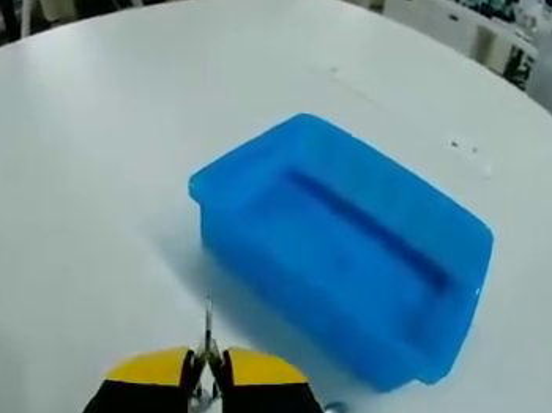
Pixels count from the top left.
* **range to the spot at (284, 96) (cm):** 36.6
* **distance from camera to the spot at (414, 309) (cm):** 20.1
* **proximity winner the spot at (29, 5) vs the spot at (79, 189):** spot at (79, 189)
